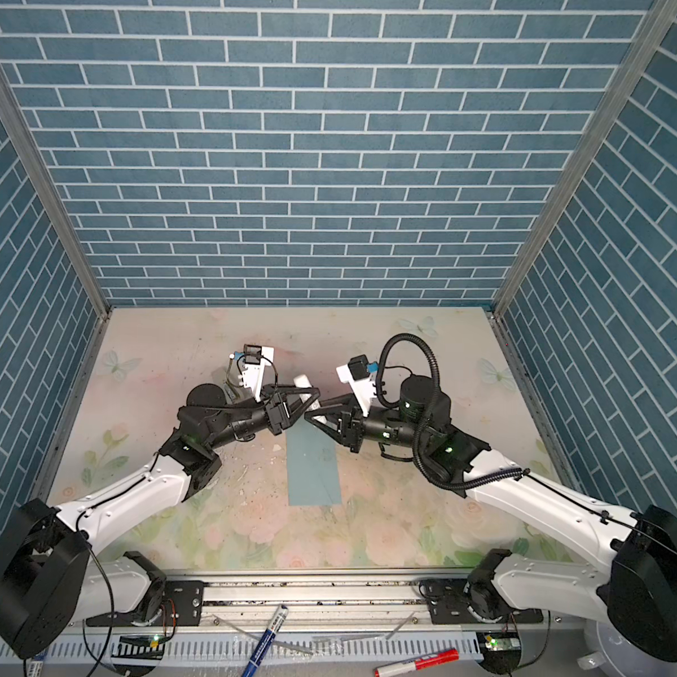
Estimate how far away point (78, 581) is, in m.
0.439
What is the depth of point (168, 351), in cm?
114.4
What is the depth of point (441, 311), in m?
1.271
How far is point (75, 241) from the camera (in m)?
1.079
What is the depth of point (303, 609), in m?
0.762
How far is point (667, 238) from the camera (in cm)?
72.7
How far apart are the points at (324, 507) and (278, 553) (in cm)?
12.8
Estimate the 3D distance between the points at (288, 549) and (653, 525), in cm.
58.2
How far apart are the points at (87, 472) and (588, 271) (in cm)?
119.1
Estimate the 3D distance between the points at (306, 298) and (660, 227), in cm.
80.3
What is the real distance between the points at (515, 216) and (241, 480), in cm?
92.9
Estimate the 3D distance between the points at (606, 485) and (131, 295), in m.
1.274
